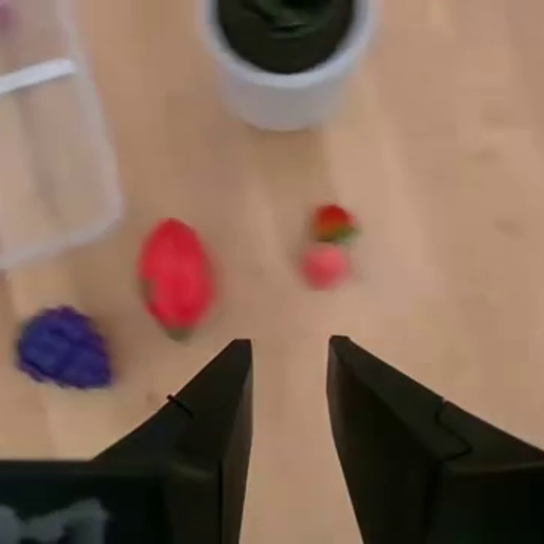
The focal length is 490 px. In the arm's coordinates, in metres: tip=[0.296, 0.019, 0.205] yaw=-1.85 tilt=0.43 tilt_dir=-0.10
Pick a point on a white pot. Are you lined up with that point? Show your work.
White pot: at (286, 55)
Spot straight below the gripper: (285, 322)
Offset right in the picture: about 0.000 m
Offset up in the picture: about 0.147 m
Picture right, in the arm's axes = (cos(yaw), sin(yaw)) = (cos(-1.85), sin(-1.85)) = (-0.276, -0.961)
Picture up, in the arm's axes = (-sin(yaw), cos(yaw)) = (0.961, -0.276)
Move = offset right * picture right + offset up * picture up = 0.000 * (-0.276, -0.961) + 0.147 * (0.961, -0.276) = (0.141, -0.041) m
New position = tip + move = (0.296, 0.019) + (0.141, -0.041) = (0.437, -0.022) m
Length of the move = sqrt(0.141^2 + (-0.041)^2) = 0.147 m
Lined up (within 0.02 m)? 0.147 >= 0.02, so no
